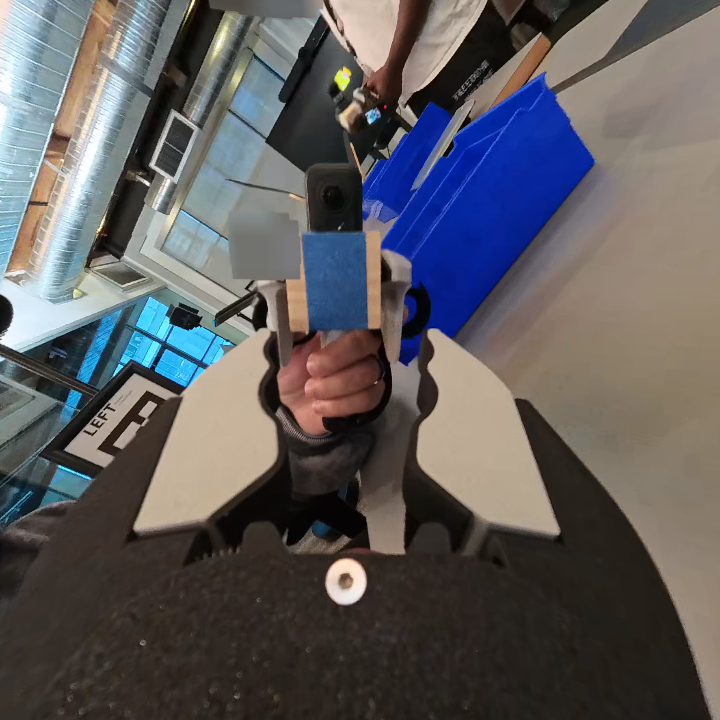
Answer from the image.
camera-to-spot at pixel (503, 313) distance (meters): 0.335
range to the spot at pixel (386, 391) (meters): 0.272
farther target (the spot at pixel (59, 365), the spot at pixel (526, 15)): spot at pixel (59, 365)
the spot at pixel (568, 110) or the spot at pixel (145, 308) nearer camera: spot at pixel (568, 110)
the spot at pixel (380, 264) depth from viewpoint (meters): 0.133
